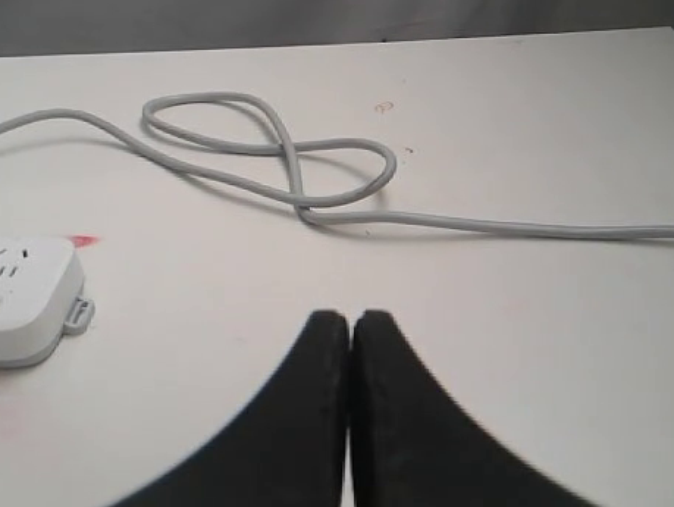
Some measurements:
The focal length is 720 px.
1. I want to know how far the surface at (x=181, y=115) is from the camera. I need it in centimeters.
56 centimeters
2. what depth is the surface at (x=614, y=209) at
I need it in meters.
0.44 meters
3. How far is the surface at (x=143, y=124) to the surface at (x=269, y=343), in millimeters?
264 millimeters
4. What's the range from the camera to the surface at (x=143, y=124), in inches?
22 inches
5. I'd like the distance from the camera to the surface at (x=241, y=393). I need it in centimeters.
34 centimeters
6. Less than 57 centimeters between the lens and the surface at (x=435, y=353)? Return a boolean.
True
